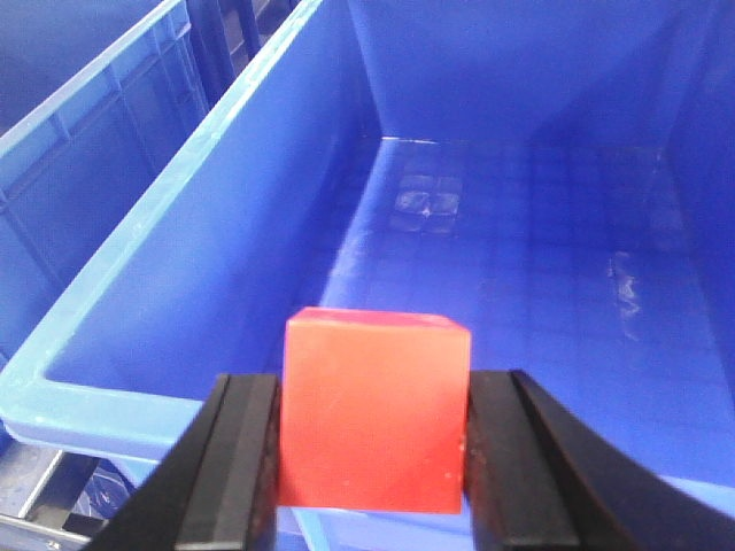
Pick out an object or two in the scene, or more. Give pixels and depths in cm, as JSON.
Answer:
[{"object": "large blue crate", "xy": [173, 230], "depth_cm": 28.1}, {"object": "red cube", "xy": [376, 411], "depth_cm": 10.2}]

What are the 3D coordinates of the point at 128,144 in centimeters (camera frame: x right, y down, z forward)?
(-18.3, -8.6, 43.9)

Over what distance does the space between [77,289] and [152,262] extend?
0.036 meters

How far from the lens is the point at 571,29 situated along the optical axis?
1.594 feet

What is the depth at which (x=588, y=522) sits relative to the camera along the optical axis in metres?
0.068

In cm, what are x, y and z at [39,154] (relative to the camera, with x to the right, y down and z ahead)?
(-19.9, -6.2, 34.9)

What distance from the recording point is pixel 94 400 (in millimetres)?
203

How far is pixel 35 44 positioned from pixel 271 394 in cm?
66.3

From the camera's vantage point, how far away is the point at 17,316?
35.0cm

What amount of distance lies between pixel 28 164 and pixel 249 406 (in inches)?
12.34

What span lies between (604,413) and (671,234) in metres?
0.188

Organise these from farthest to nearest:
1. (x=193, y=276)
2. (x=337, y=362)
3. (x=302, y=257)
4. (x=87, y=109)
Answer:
(x=302, y=257) → (x=87, y=109) → (x=193, y=276) → (x=337, y=362)

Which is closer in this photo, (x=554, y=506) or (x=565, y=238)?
(x=554, y=506)

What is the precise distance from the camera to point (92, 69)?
1.294 feet

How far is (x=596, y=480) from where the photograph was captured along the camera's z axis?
0.073 meters

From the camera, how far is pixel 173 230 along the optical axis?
0.281m

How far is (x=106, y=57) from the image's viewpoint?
0.408 m

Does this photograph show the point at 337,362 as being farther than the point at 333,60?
No
